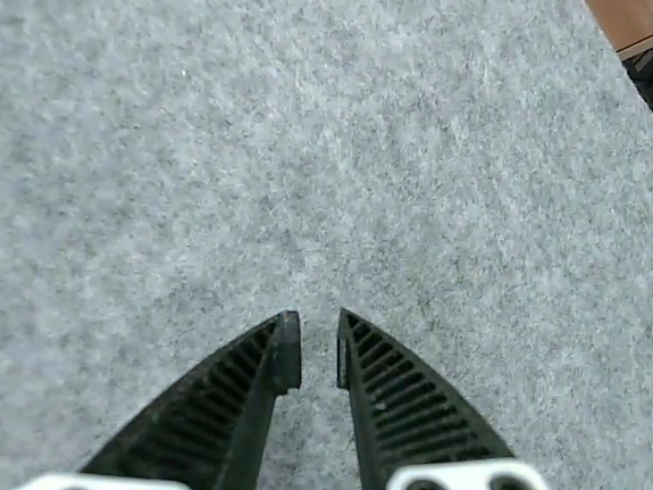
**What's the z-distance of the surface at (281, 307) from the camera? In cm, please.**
The z-distance from the camera to the surface at (281, 307) is 15.3 cm.

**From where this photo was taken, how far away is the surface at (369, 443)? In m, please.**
From the viewpoint of this photo, the surface at (369, 443) is 0.087 m away.

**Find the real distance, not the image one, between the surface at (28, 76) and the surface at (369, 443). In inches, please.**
The distance of the surface at (28, 76) from the surface at (369, 443) is about 4.9 in.

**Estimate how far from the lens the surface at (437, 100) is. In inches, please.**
The surface at (437, 100) has a depth from the camera of 7.0 in.

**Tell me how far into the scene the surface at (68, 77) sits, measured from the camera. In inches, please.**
The surface at (68, 77) lies at roughly 5.4 in from the camera.

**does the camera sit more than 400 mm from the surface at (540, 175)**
No.

